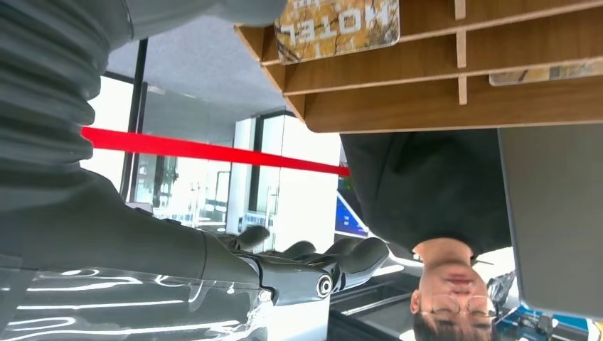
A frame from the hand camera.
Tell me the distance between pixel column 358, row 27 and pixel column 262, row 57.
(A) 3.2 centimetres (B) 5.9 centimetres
(B) 5.9 centimetres
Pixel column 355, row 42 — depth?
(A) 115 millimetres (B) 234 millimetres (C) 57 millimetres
(A) 115 millimetres
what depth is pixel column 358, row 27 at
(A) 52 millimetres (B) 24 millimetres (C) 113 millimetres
(C) 113 millimetres
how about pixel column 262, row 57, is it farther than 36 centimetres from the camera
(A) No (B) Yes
(A) No
